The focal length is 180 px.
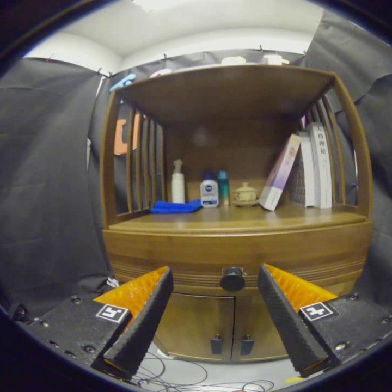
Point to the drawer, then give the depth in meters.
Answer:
(236, 255), 0.268 meters

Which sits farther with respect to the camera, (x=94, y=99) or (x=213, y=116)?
(x=94, y=99)

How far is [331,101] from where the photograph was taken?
65.3 centimetres

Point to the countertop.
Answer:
(239,219)

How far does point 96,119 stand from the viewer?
97.2cm

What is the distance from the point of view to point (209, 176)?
1.955 ft

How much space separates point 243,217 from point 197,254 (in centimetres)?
15.1

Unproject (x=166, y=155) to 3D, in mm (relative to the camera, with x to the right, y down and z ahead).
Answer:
(-119, -182, 666)

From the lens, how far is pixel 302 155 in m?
0.404

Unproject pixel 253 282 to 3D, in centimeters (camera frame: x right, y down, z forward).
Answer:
(9.7, 17.4, 25.8)

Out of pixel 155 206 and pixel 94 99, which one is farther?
pixel 94 99

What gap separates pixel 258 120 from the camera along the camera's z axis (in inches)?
22.56

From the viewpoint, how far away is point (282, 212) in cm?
38.7

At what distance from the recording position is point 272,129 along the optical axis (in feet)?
1.852

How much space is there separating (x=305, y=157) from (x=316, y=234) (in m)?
0.275

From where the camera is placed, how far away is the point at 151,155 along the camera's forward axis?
0.569m

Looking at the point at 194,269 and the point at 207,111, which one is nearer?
the point at 194,269

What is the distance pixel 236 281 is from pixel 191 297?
121mm

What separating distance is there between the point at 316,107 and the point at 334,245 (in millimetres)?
444
